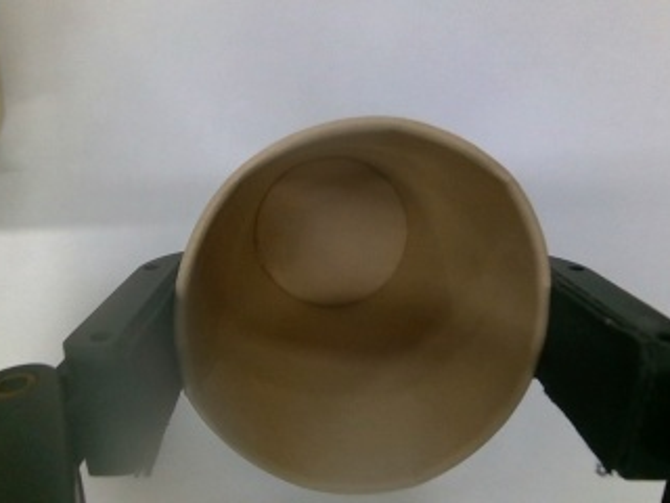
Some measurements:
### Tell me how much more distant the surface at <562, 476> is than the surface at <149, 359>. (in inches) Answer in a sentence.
The surface at <562, 476> is 8.7 inches farther back.

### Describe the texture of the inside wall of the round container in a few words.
Smooth and plain

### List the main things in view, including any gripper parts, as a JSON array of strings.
["tan cup", "left gripper finger", "right gripper finger", "white surface"]

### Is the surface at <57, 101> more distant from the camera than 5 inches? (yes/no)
yes

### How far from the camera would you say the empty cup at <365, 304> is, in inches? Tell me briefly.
Looks like 6.4 inches.

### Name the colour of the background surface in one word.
White

